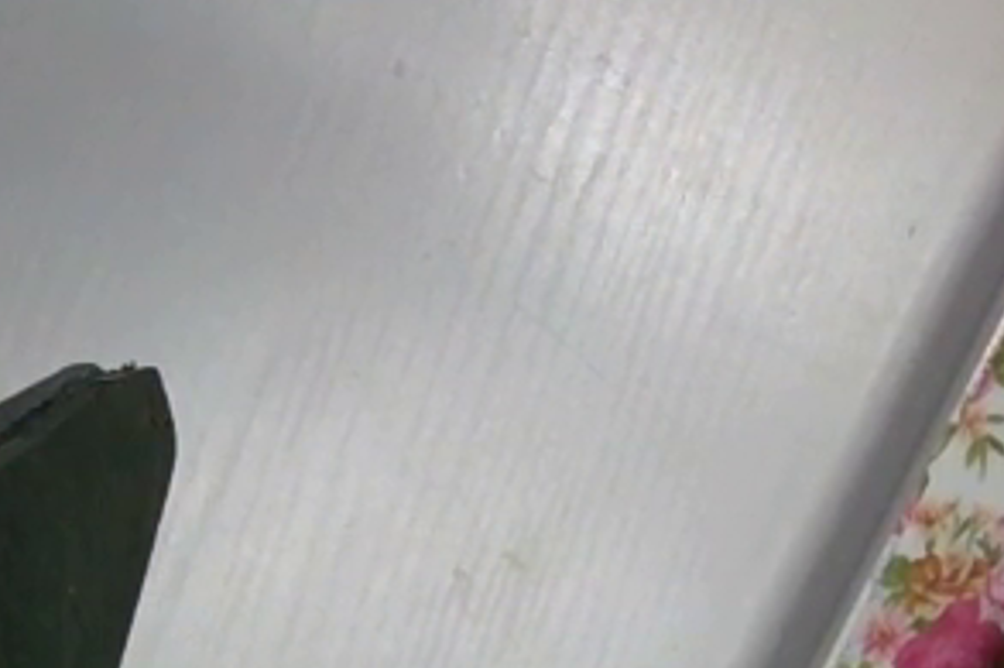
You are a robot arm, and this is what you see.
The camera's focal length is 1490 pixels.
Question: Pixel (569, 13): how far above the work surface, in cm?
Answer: 0.0

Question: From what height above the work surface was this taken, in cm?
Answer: 27.5

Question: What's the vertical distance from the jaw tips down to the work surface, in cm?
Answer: 13.8

